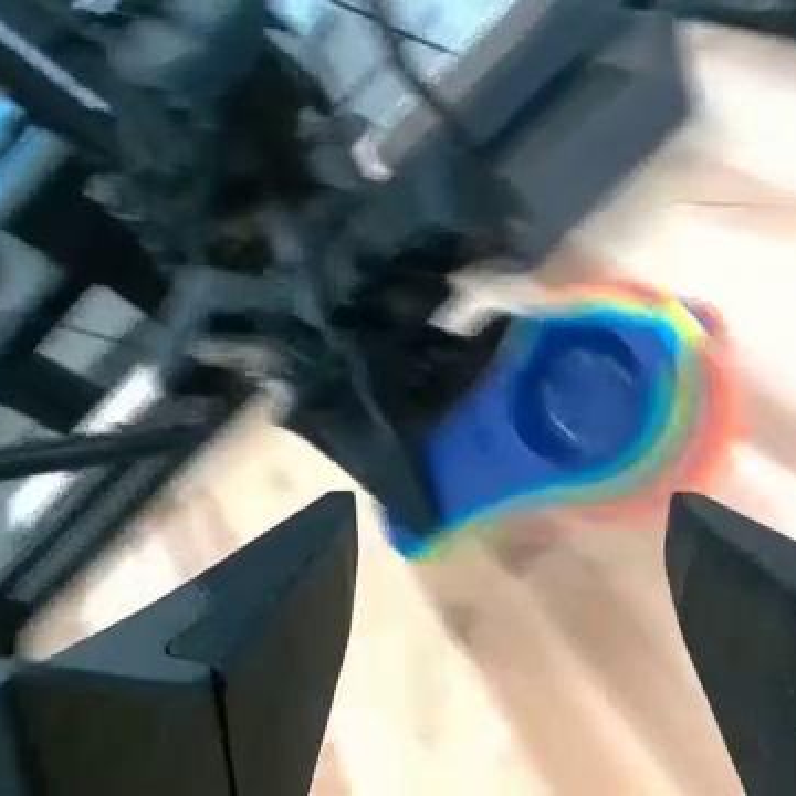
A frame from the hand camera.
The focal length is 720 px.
Sideways distance, fingertips to the cups @ 584,399?
right: 3.5 cm

How much reach is still needed along the approach axis to get level with the cups @ 584,399?
14.3 cm

